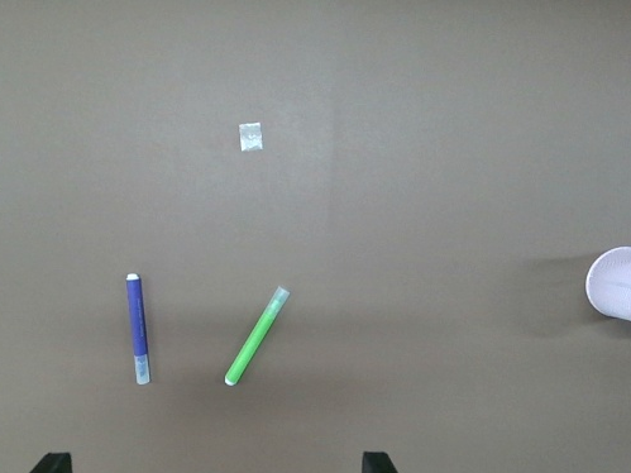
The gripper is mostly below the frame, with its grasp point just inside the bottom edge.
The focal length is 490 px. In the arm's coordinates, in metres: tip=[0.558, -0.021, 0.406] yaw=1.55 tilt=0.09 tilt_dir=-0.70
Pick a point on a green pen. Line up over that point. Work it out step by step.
Green pen: at (266, 320)
Going straight down, the gripper lands at: (260, 276)
Error right in the image ≈ 0.007 m
Error up in the image ≈ -0.051 m
Image right, in the arm's axes = (cos(yaw), sin(yaw)) = (cos(1.55), sin(1.55)) = (0.021, 1.000)
Image up, in the arm's axes = (-sin(yaw), cos(yaw)) = (-1.000, 0.021)
Move = error right × image right + error up × image up = 0.007 × (0.021, 1.000) + (-0.051) × (-1.000, 0.021) = (0.051, 0.006) m
Goal = tip + move = (0.558, -0.021) + (0.051, 0.006) = (0.609, -0.015) m
Distance to move = √(0.051² + 0.006²) = 0.051 m
Lined up to begin with (within 0.02 m)? 0.051 ≥ 0.02, so no
